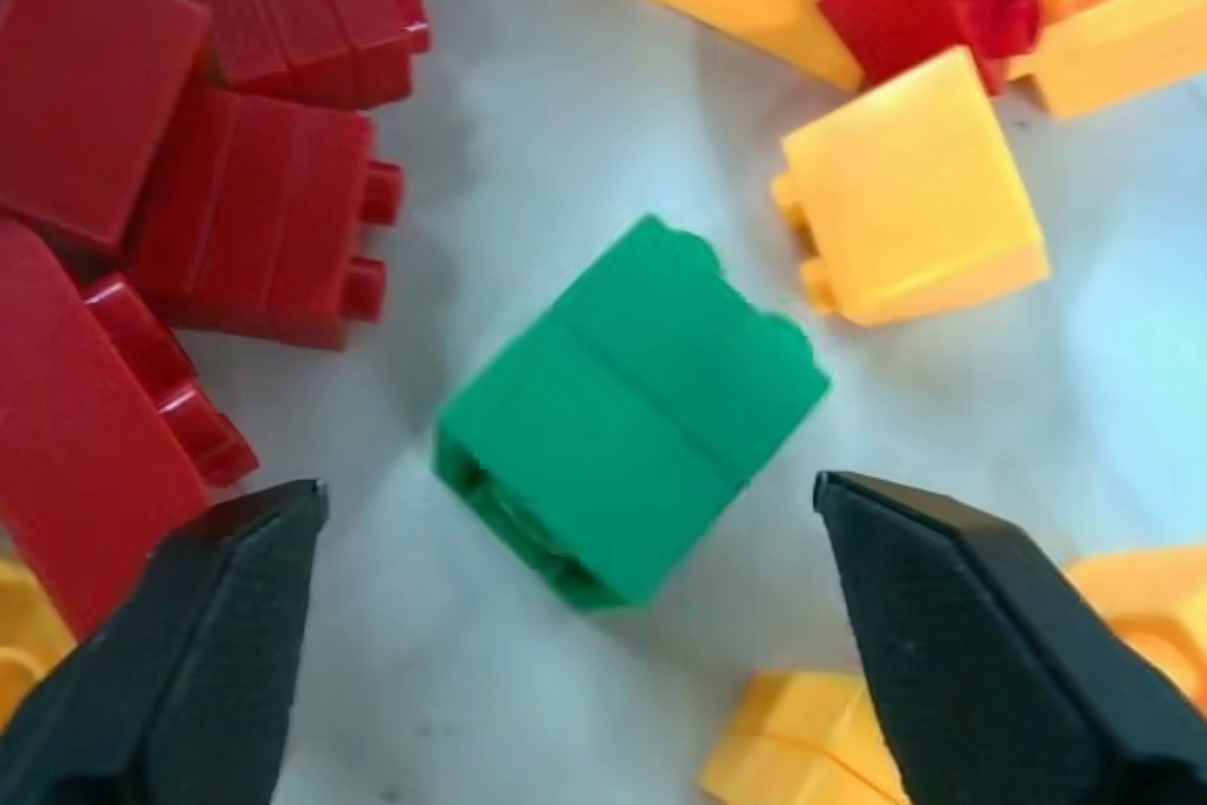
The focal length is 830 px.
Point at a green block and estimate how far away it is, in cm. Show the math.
Location: (630, 411)
Opposite edges: (507, 544), (736, 293)
Size in pixels = sqrt((736 - 507)**2 + (544 - 293)**2) = 340 px
Actual size ~ 4.5 cm
Depth = focal length * actual size / size in pixels = 830 * 4.5 / 340 = 11.0 cm
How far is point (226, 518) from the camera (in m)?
0.08
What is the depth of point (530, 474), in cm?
9.8
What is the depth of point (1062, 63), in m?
0.13
